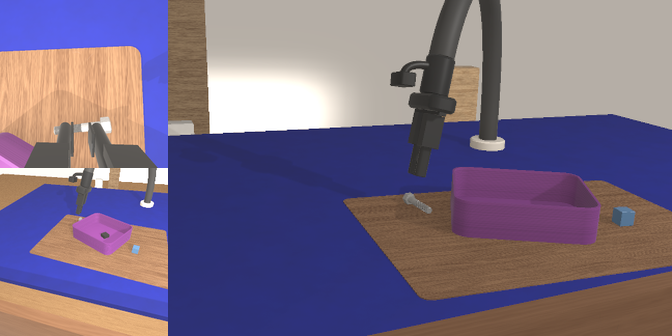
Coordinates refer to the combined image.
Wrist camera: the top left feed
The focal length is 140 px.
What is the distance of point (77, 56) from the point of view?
0.223 metres

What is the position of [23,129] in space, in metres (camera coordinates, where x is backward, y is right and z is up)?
(-0.212, -0.095, -0.071)

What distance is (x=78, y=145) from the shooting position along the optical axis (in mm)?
207

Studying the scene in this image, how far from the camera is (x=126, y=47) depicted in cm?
22.2

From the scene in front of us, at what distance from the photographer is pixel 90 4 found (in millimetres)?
235

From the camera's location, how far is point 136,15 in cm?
22.9

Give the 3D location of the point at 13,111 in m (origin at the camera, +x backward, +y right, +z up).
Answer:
(-0.217, -0.114, -0.044)

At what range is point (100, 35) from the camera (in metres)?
0.227

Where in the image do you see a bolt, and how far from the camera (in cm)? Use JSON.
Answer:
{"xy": [84, 126], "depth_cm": 19.5}

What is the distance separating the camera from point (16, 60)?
0.227 metres

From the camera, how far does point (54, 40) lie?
0.755 ft
